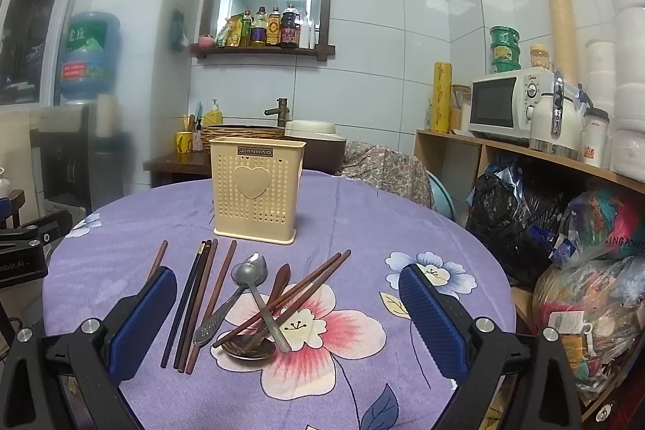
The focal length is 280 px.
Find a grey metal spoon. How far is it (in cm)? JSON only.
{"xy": [248, 271], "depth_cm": 31.7}
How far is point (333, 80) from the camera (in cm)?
136.1
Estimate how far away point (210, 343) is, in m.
0.216
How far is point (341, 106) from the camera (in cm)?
139.2
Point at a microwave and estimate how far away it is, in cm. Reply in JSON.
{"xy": [504, 100], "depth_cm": 72.6}
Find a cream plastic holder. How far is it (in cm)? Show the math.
Pixel: (256, 175)
Edges: (213, 184), (297, 193)
Apparent size = √((297 − 213)² + (193 − 184)²) = 84 px
Real size ≈ 13.1 cm
Depth = focal length × real size / apparent size = 280 × 13.1 / 84 = 43.7 cm
